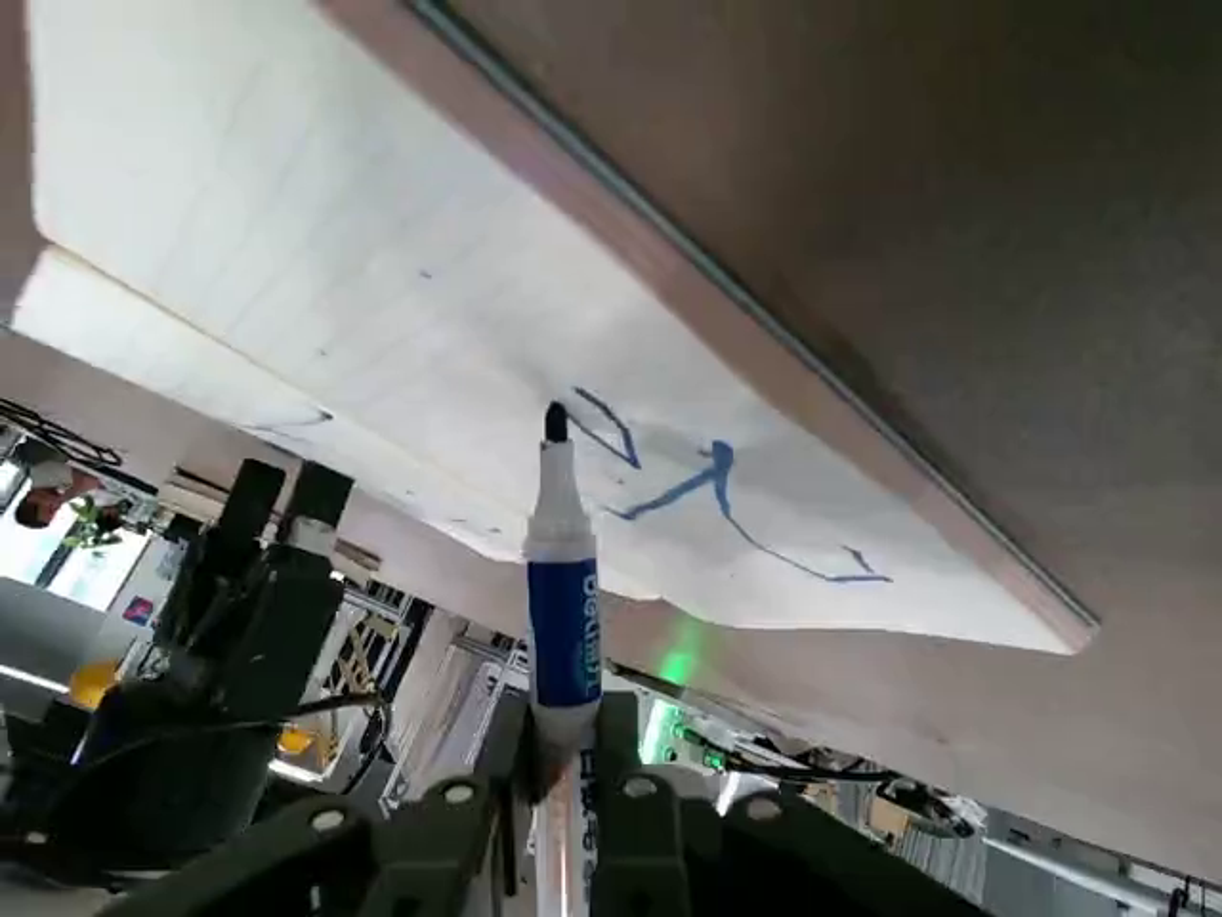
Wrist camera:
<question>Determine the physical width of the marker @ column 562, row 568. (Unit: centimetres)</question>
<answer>1.2 centimetres</answer>
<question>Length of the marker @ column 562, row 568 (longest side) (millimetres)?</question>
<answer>65 millimetres</answer>
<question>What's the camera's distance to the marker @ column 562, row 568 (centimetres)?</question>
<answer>13.2 centimetres</answer>
